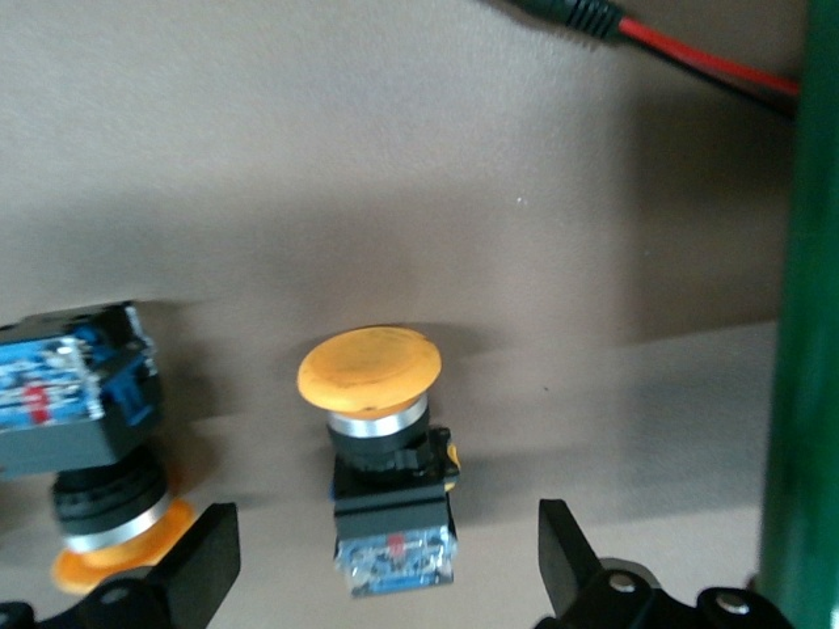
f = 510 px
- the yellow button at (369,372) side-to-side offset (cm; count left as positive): +0.4
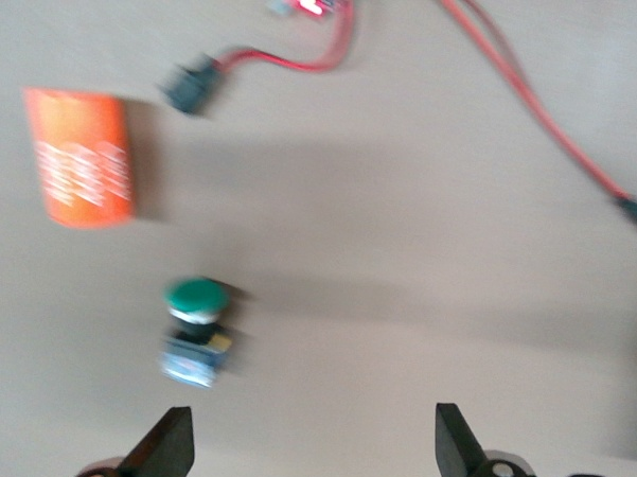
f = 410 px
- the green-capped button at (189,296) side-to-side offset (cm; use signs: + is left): +9.7
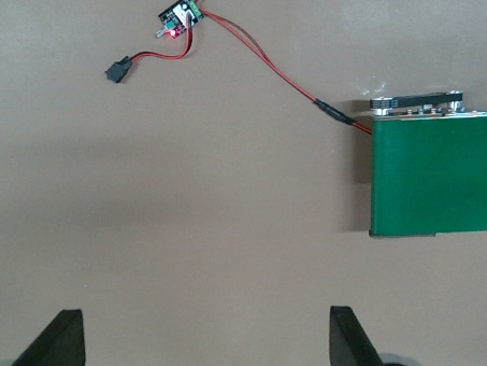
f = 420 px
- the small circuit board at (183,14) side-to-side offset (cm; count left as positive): +5.7
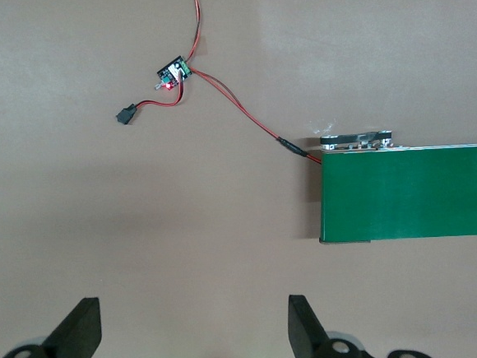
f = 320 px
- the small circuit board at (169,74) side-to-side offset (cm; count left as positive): +6.9
